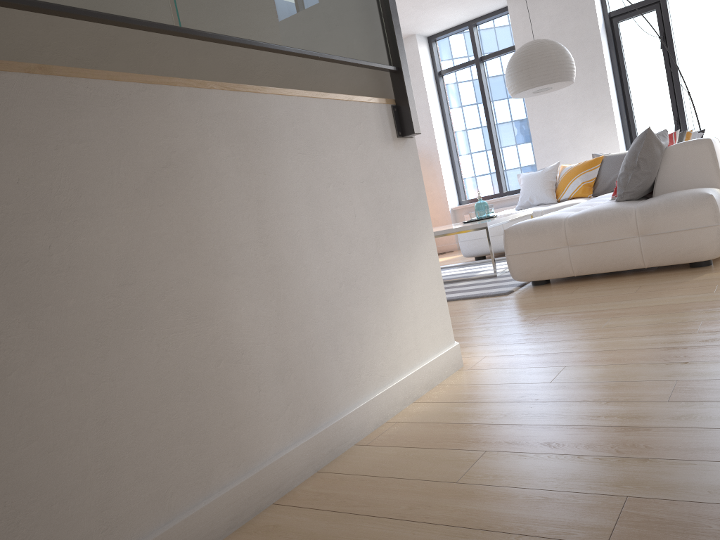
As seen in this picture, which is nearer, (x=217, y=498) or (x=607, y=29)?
(x=217, y=498)

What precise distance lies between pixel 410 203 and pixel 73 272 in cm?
135

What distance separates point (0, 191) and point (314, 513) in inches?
37.0

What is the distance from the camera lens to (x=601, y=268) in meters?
3.78

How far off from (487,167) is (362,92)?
21.8 ft

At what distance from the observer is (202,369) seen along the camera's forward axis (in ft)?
4.68

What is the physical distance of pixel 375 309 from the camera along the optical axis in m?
2.03

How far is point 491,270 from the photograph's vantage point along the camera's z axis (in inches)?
212

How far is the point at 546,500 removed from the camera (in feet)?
4.19

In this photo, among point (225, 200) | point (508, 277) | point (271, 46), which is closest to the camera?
point (225, 200)

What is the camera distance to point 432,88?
8.67m

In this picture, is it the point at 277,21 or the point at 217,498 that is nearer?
the point at 217,498

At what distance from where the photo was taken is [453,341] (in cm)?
244

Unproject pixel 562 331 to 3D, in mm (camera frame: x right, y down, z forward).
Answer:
(874, 266, 2697)

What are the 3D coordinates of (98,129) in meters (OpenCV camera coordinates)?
(-0.54, -0.29, 1.29)

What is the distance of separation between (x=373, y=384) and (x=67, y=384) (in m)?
1.00

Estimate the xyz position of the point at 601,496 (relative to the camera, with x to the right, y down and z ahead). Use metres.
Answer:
(0.48, 0.45, 1.25)

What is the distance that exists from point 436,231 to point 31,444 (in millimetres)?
4231

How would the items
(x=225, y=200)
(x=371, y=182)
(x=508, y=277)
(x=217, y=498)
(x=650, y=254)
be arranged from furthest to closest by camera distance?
(x=508, y=277) → (x=650, y=254) → (x=371, y=182) → (x=225, y=200) → (x=217, y=498)

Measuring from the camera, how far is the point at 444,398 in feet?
6.88

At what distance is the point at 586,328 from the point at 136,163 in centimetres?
201

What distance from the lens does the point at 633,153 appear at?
388cm

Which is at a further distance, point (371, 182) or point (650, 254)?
point (650, 254)
